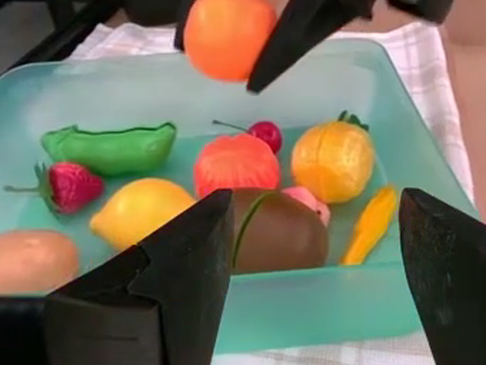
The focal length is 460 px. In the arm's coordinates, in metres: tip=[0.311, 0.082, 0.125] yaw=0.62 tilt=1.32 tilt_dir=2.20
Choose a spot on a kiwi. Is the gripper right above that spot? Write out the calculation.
Kiwi: pixel (280, 231)
Spot straight below the gripper: below the picture
Error right in the picture ≈ -0.012 m
Error up in the picture ≈ 0.073 m
Picture right, in the arm's axes = (cos(yaw), sin(yaw)) = (cos(0.62), sin(0.62)) = (0.814, 0.581)
Picture up, in the arm's axes = (-sin(yaw), cos(yaw)) = (-0.581, 0.814)
Move = error right * picture right + error up * picture up = -0.012 * (0.814, 0.581) + 0.073 * (-0.581, 0.814) = (-0.052, 0.052) m
Target = tip + move = (0.311, 0.082) + (-0.052, 0.052) = (0.259, 0.134) m
Length of the move = sqrt((-0.052)^2 + 0.052^2) = 0.074 m
Lined up (within 0.02 m)? 0.074 >= 0.02, so no
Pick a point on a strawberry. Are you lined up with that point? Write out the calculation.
Strawberry: pixel (69, 185)
Spot straight below the gripper: below the picture
Error right in the picture ≈ -0.139 m
Error up in the picture ≈ 0.130 m
Picture right, in the arm's axes = (cos(yaw), sin(yaw)) = (cos(0.62), sin(0.62)) = (0.814, 0.581)
Picture up, in the arm's axes = (-sin(yaw), cos(yaw)) = (-0.581, 0.814)
Move = error right * picture right + error up * picture up = -0.139 * (0.814, 0.581) + 0.130 * (-0.581, 0.814) = (-0.189, 0.025) m
Target = tip + move = (0.311, 0.082) + (-0.189, 0.025) = (0.122, 0.107) m
Length of the move = sqrt((-0.189)^2 + 0.025^2) = 0.191 m
Lined up (within 0.02 m)? 0.191 >= 0.02, so no
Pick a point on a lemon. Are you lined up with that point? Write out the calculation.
Lemon: pixel (145, 211)
Spot straight below the gripper: below the picture
Error right in the picture ≈ -0.082 m
Error up in the picture ≈ 0.094 m
Picture right, in the arm's axes = (cos(yaw), sin(yaw)) = (cos(0.62), sin(0.62)) = (0.814, 0.581)
Picture up, in the arm's axes = (-sin(yaw), cos(yaw)) = (-0.581, 0.814)
Move = error right * picture right + error up * picture up = -0.082 * (0.814, 0.581) + 0.094 * (-0.581, 0.814) = (-0.121, 0.029) m
Target = tip + move = (0.311, 0.082) + (-0.121, 0.029) = (0.190, 0.111) m
Length of the move = sqrt((-0.121)^2 + 0.029^2) = 0.124 m
Lined up (within 0.02 m)? 0.124 >= 0.02, so no
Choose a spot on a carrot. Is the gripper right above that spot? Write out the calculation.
Carrot: pixel (368, 224)
Spot straight below the gripper: below the picture
Error right in the picture ≈ 0.035 m
Error up in the picture ≈ 0.103 m
Picture right, in the arm's axes = (cos(yaw), sin(yaw)) = (cos(0.62), sin(0.62)) = (0.814, 0.581)
Picture up, in the arm's axes = (-sin(yaw), cos(yaw)) = (-0.581, 0.814)
Move = error right * picture right + error up * picture up = 0.035 * (0.814, 0.581) + 0.103 * (-0.581, 0.814) = (-0.031, 0.104) m
Target = tip + move = (0.311, 0.082) + (-0.031, 0.104) = (0.280, 0.186) m
Length of the move = sqrt((-0.031)^2 + 0.104^2) = 0.109 m
Lined up (within 0.02 m)? 0.109 >= 0.02, so no
